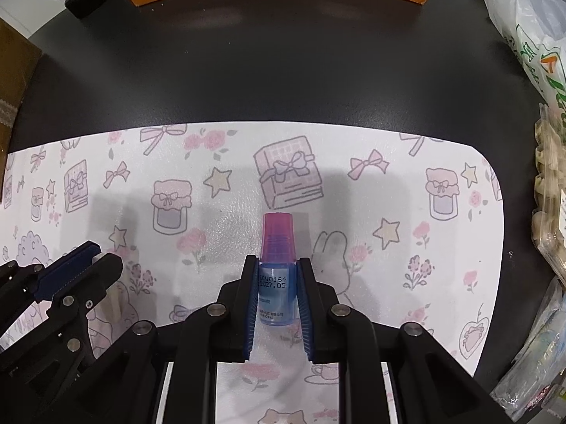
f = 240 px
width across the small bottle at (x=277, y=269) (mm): 17
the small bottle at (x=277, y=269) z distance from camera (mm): 110
